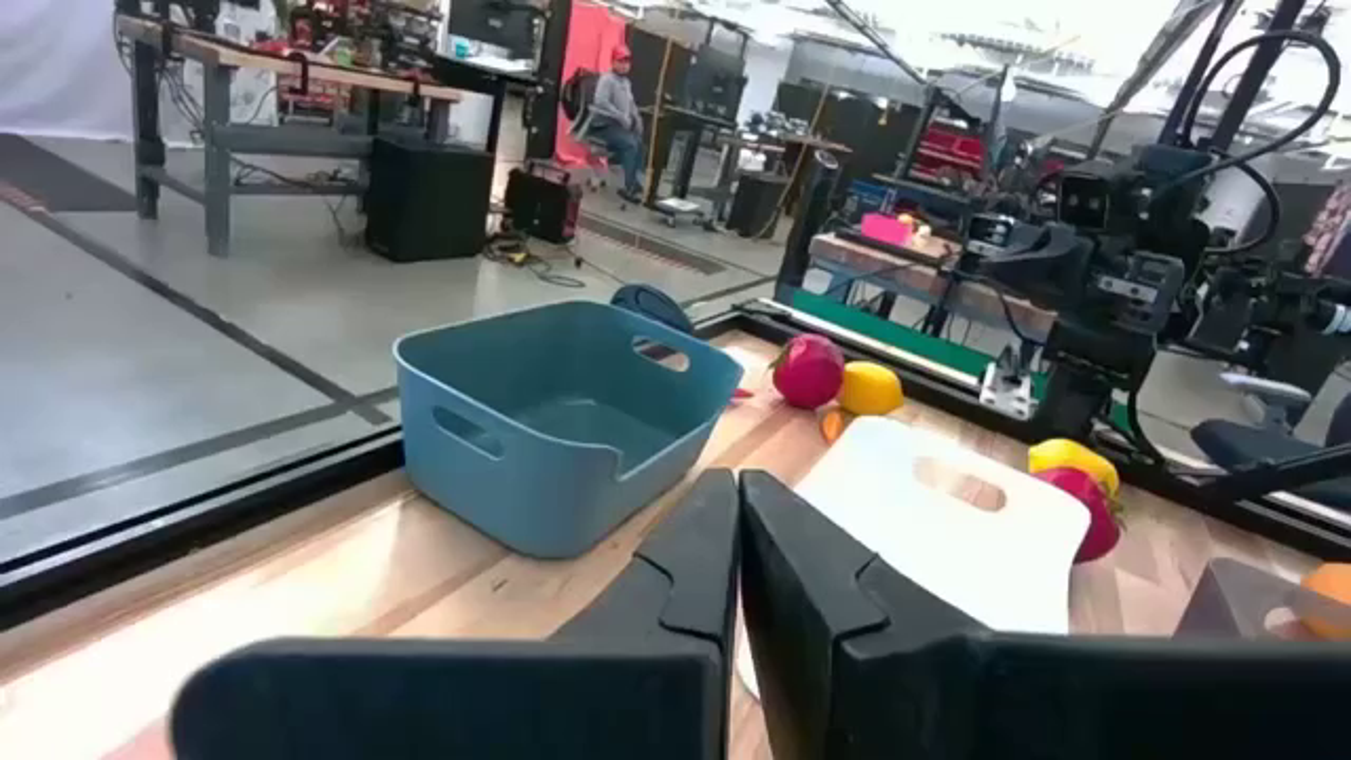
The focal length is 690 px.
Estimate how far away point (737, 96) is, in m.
4.512
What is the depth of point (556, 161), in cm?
452.3
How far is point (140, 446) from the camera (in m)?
1.752
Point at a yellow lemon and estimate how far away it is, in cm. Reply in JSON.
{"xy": [870, 389], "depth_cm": 64.5}
